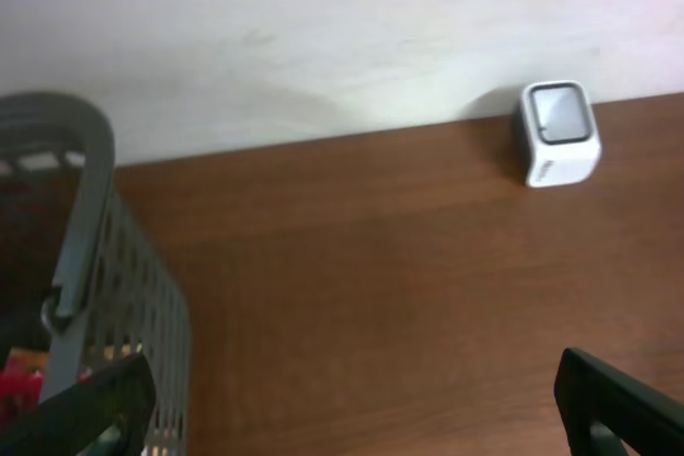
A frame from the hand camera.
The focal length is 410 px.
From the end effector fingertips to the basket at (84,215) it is 20.8 centimeters.
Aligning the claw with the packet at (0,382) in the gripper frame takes 31.5 centimeters left and 20.9 centimeters down.
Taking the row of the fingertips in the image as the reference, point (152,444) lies below it.
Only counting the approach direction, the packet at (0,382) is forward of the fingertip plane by 19.2 centimeters.
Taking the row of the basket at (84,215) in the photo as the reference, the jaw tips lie below it.
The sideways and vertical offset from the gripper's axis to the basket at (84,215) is 15.3 centimeters left and 2.2 centimeters down.
